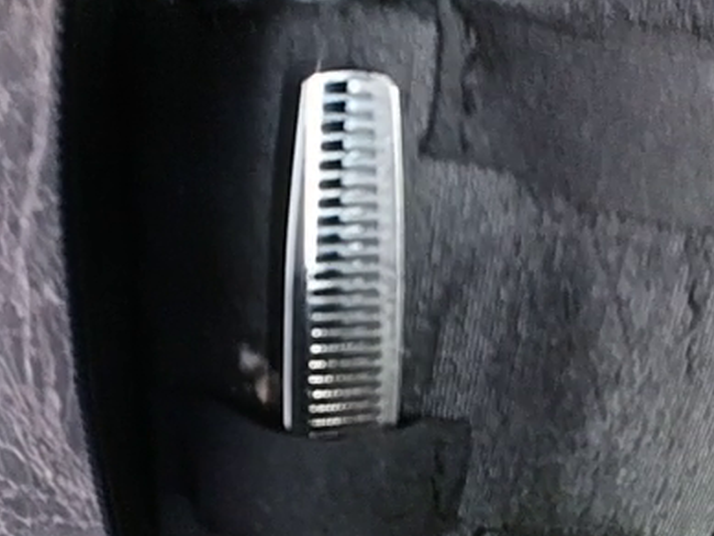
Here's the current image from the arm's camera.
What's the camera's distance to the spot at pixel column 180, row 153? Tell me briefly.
Estimated at 6.7 centimeters.
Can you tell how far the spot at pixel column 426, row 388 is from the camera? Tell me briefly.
7.3 centimeters.
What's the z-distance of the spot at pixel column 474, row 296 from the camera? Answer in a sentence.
The camera is 6.9 centimeters from the spot at pixel column 474, row 296.
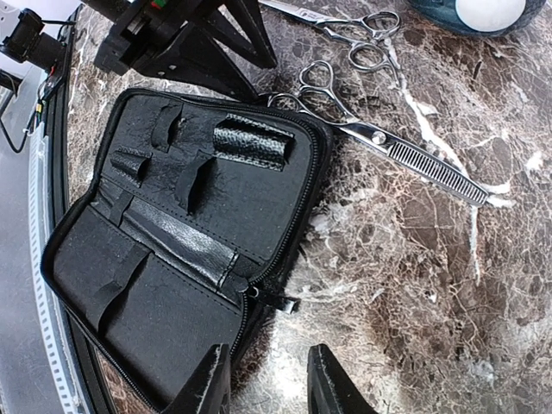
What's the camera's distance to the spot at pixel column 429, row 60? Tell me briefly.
Estimated at 15.7 centimeters.
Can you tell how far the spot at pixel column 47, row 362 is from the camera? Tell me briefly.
26.8 centimeters.
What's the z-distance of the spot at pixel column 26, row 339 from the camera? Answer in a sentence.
The camera is 30.0 centimeters from the spot at pixel column 26, row 339.
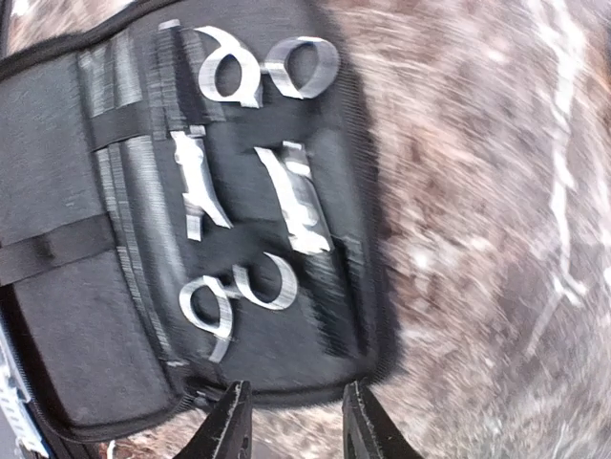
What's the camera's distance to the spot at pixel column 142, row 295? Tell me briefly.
Estimated at 14.9 centimeters.
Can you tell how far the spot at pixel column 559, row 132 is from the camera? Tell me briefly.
12.9 centimeters.
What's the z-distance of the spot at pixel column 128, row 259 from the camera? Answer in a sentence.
The camera is 14.7 centimeters from the spot at pixel column 128, row 259.
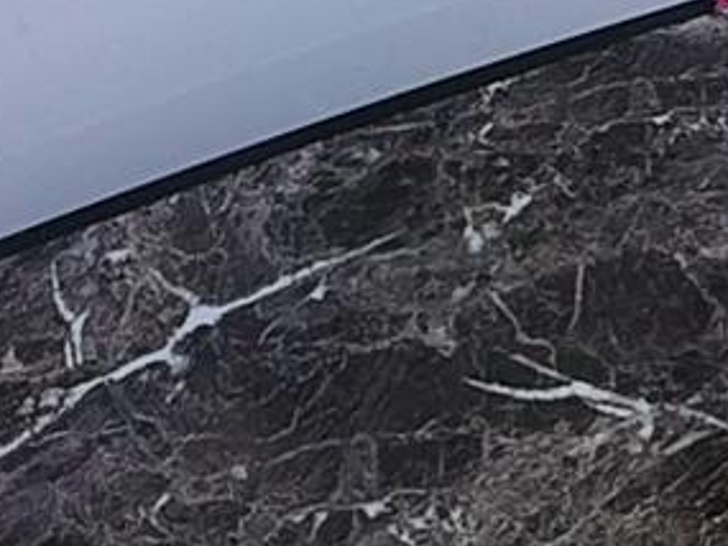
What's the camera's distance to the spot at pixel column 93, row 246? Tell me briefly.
Estimated at 45.9 centimeters.
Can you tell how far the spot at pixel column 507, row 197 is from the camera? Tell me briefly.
42.8 centimeters.
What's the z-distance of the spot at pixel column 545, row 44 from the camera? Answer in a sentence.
The camera is 51.1 centimeters from the spot at pixel column 545, row 44.
